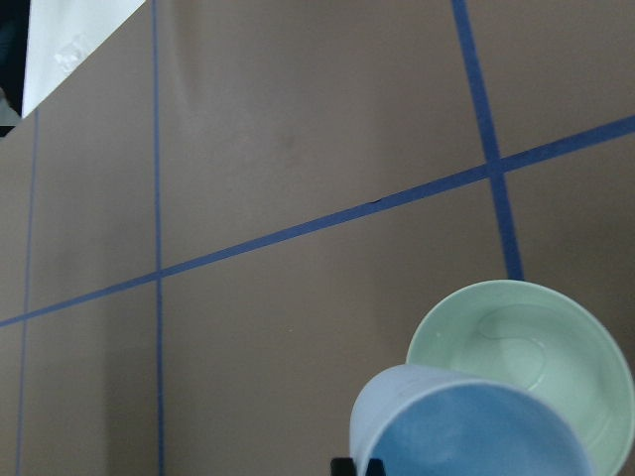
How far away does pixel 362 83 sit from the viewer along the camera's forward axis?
393 mm

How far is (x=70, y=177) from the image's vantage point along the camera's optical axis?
76.6 cm

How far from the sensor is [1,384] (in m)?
0.858

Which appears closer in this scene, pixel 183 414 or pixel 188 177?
pixel 183 414

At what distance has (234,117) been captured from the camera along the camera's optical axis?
0.500 meters

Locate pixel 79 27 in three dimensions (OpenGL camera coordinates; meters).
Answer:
(-0.568, 0.500, -1.089)

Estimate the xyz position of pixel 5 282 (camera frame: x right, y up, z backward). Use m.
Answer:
(-0.623, -0.091, -0.910)

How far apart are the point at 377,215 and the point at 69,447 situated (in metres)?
0.593

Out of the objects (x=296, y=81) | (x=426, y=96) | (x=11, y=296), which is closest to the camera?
(x=426, y=96)

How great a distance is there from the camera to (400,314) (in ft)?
1.131

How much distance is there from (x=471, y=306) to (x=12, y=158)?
1.042 m

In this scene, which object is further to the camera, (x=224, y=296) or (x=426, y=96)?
(x=224, y=296)

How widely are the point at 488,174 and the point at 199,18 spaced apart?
43.1 centimetres

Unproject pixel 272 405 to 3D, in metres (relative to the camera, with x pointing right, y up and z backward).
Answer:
(-0.041, -0.154, -0.417)

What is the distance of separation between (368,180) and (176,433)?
13.88 inches

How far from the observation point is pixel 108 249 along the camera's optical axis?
2.131ft

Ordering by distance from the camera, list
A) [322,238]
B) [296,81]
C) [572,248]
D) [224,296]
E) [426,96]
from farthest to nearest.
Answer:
[224,296], [296,81], [322,238], [426,96], [572,248]

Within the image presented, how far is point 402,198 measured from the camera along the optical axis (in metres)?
0.355

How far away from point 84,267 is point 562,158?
25.76 inches

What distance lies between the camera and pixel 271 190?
0.450 m

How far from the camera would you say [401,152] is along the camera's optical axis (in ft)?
1.182

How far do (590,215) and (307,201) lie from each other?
227 millimetres

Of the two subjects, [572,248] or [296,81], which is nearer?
[572,248]
